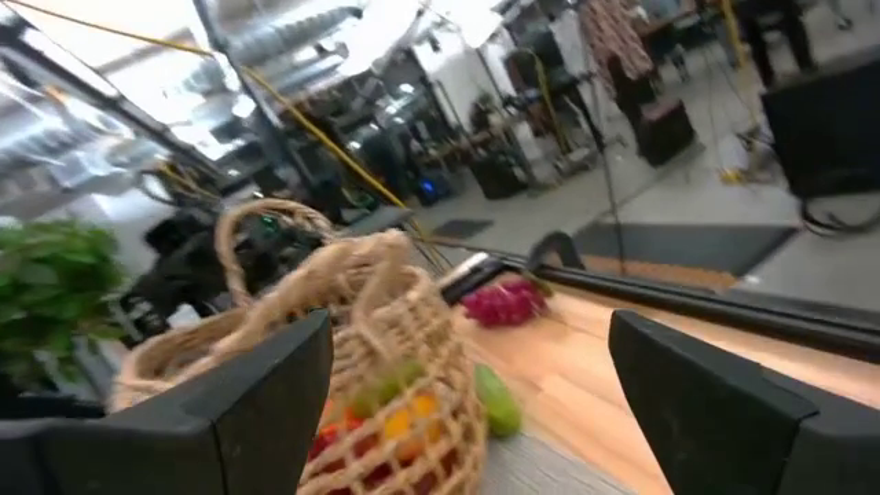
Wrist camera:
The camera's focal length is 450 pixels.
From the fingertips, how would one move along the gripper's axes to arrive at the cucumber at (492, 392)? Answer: It needs 4.1 centimeters right, 22.4 centimeters down and 25.8 centimeters forward.
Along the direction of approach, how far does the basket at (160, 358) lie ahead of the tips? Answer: 24.4 centimeters or so.
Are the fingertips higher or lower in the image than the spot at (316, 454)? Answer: The fingertips are higher in the image.
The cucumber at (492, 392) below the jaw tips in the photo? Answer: Yes.
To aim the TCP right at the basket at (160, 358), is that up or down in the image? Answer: It has to go down to point at the basket at (160, 358).
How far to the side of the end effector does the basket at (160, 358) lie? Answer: Looks like 26.5 centimeters left.
